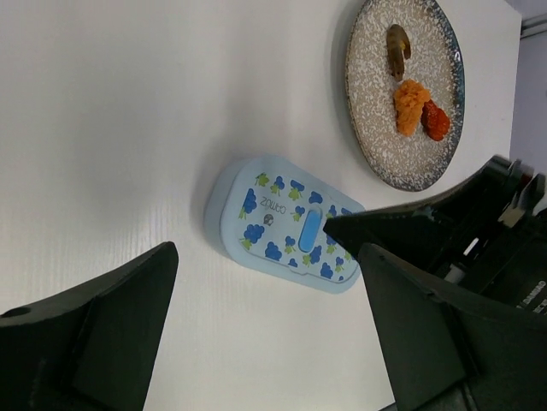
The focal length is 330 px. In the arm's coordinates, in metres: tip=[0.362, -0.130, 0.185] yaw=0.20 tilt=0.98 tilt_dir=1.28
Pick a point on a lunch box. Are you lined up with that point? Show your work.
Lunch box: at (286, 227)
Going straight down, the gripper lands at: (159, 222)
Error right in the picture: about 0.100 m
Error up in the picture: about -0.005 m
Picture right, in the arm's axes = (cos(yaw), sin(yaw)) = (cos(0.20), sin(0.20)) = (0.980, 0.199)
Picture up, in the arm's axes = (-sin(yaw), cos(yaw)) = (-0.199, 0.980)
Move = error right * picture right + error up * picture up = 0.100 * (0.980, 0.199) + (-0.005) * (-0.199, 0.980) = (0.099, 0.015) m
Target = tip + move = (0.362, -0.130) + (0.099, 0.015) = (0.461, -0.115) m
Distance to move = sqrt(0.099^2 + 0.015^2) = 0.100 m
Lined up (within 0.02 m)? 0.100 >= 0.02, so no
